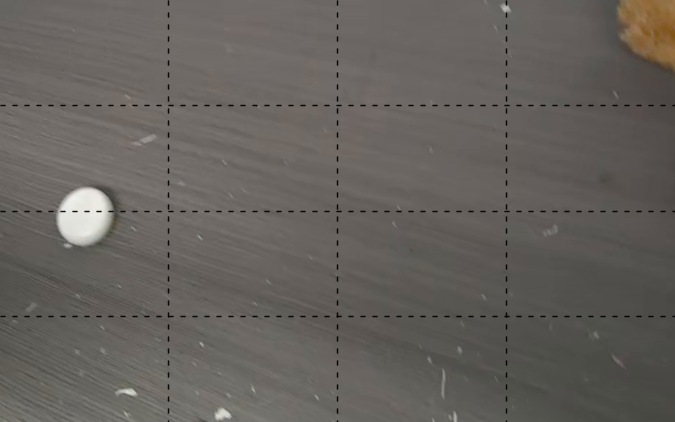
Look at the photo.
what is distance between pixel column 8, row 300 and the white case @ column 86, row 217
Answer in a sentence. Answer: It's about 9.5 cm.
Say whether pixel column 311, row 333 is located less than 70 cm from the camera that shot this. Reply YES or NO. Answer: YES
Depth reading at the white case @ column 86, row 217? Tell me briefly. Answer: Close to 38.1 cm.
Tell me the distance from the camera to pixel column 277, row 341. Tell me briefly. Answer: Roughly 36.6 cm from the viewpoint.
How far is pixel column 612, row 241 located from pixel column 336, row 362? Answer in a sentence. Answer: It comes to 21.4 cm.
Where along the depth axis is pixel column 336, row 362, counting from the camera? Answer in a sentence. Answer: The camera is 36.2 cm from pixel column 336, row 362.
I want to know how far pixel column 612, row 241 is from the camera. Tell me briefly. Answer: Maybe 41.0 cm.
